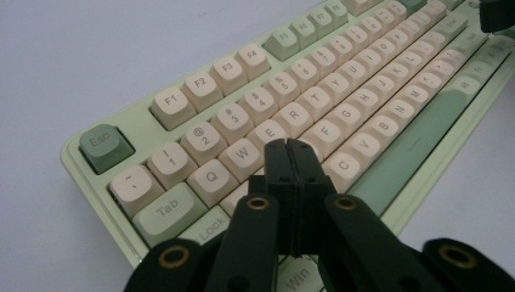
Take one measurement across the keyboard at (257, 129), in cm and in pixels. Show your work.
True span: about 25.9 cm
Edge pixels: (60, 154), (493, 100)
Span in pixels = sqrt((493 - 60)^2 + (154 - 100)^2) = 436 px
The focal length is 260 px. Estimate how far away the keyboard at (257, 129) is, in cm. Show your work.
Distance from the camera = focal length * true span / span in pixels = 260 * 25.9 / 436 = 15.4 cm
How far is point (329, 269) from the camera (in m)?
0.07
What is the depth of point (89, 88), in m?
0.19
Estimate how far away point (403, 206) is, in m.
0.13
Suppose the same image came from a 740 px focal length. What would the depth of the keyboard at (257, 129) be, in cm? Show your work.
Distance from the camera = focal length * true span / span in pixels = 740 * 25.9 / 436 = 44.0 cm
